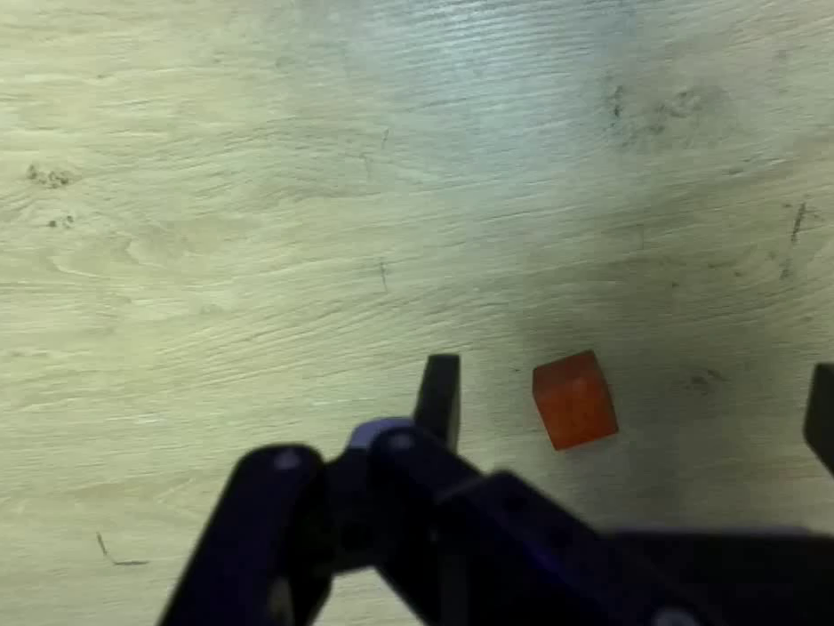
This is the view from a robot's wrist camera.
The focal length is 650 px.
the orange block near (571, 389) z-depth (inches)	14
